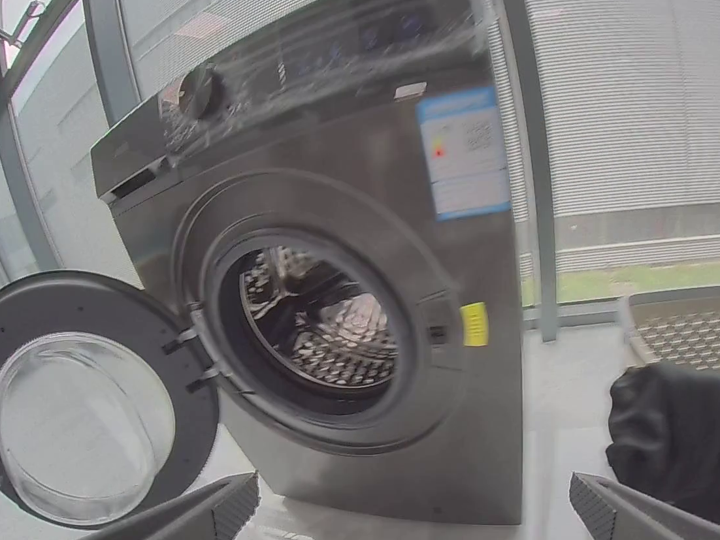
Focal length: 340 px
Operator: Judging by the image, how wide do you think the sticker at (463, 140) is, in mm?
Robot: 69 mm
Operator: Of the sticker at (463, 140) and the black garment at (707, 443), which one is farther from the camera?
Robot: The black garment is farther.
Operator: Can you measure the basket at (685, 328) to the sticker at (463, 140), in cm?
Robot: Around 61.2 cm, point to point.
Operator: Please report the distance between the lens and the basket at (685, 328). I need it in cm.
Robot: It's about 55.9 cm away.
